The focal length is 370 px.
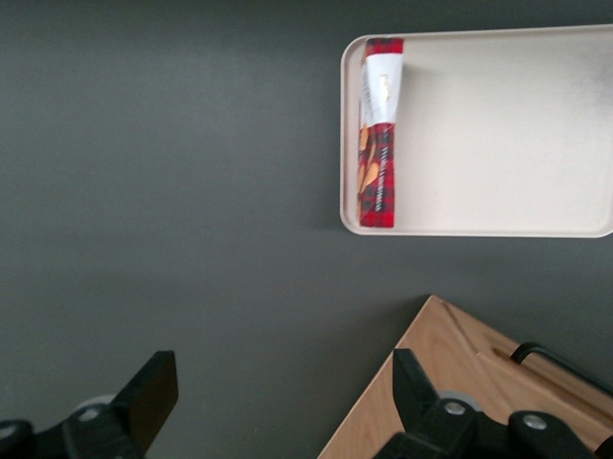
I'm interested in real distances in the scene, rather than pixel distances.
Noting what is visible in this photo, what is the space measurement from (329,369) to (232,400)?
177 mm

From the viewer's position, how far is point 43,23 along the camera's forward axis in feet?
1.764

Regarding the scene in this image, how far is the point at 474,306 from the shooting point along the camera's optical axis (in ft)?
1.781

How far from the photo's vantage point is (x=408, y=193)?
20.50 inches

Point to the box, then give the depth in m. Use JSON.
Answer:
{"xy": [377, 134], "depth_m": 0.449}

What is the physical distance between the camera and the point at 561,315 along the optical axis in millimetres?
531

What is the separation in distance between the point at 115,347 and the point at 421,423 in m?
0.661

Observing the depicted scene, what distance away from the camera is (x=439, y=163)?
0.509 metres

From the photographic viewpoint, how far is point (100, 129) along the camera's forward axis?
1.833 ft

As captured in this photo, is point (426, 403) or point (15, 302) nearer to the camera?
point (426, 403)

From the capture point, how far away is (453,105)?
492 millimetres

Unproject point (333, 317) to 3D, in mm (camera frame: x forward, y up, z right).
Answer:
(573, -129, 38)

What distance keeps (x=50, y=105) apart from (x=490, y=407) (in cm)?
69.1

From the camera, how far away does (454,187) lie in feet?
1.681

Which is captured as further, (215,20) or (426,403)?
(215,20)

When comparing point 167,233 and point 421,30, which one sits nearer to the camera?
point 421,30

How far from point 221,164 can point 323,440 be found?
1.569 feet

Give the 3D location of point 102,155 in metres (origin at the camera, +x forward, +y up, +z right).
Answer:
(0.567, 0.122, -0.318)
